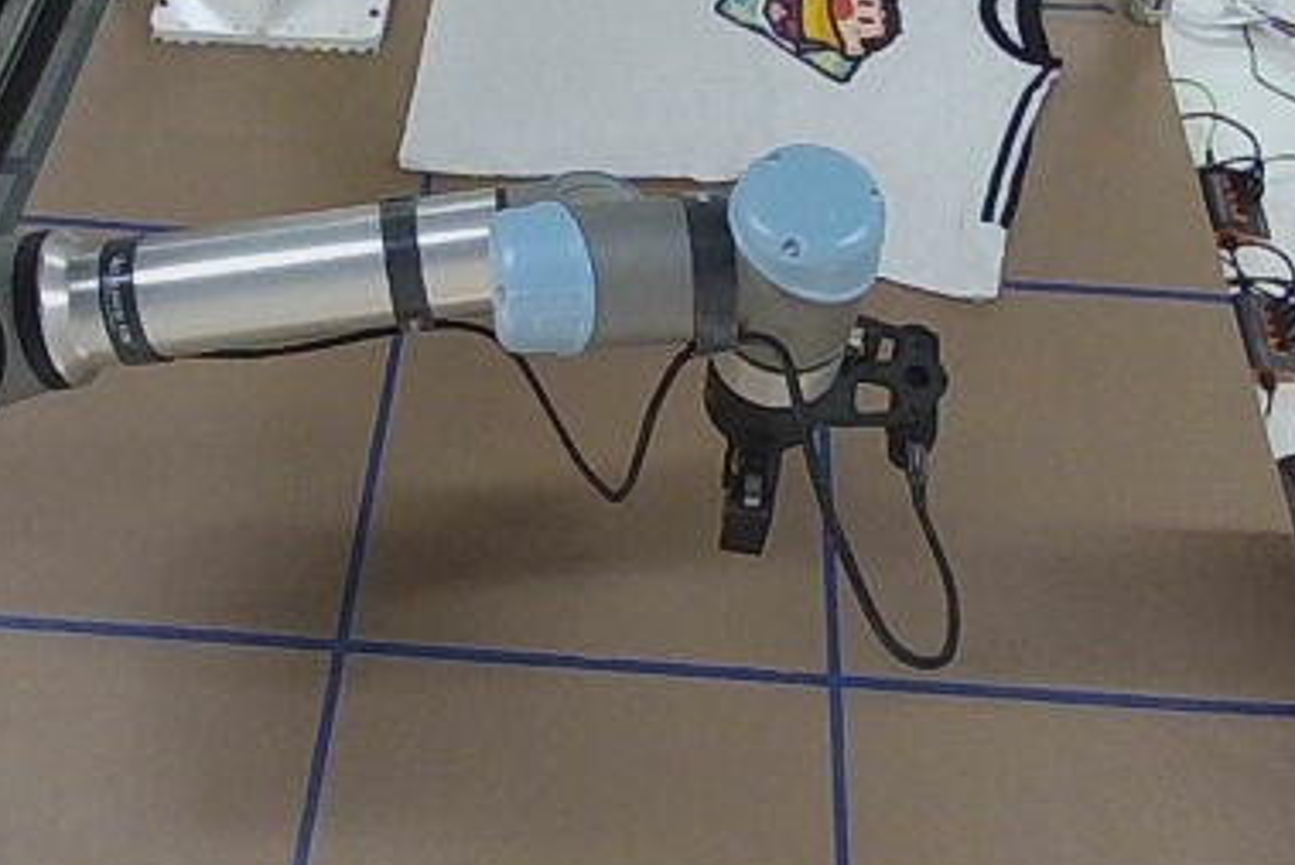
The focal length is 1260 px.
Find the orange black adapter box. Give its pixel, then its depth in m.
(1231, 193), 1.383 m
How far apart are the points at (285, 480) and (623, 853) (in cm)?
42.1
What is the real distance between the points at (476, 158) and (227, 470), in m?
0.410
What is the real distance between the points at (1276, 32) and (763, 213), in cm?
127.4
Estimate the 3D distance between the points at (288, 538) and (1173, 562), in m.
0.750
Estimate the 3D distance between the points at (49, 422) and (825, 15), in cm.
92.7
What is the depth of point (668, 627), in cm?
103.1
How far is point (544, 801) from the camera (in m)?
0.954
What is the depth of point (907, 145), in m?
1.326
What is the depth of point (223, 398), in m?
1.153
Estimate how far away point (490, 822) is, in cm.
94.9
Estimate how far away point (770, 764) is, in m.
0.969
